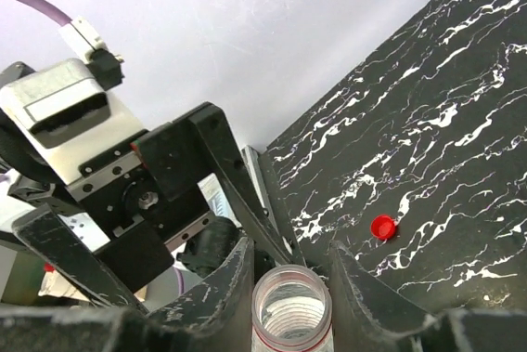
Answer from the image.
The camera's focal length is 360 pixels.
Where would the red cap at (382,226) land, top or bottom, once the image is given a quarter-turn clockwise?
bottom
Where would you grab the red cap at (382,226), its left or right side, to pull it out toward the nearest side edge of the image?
right
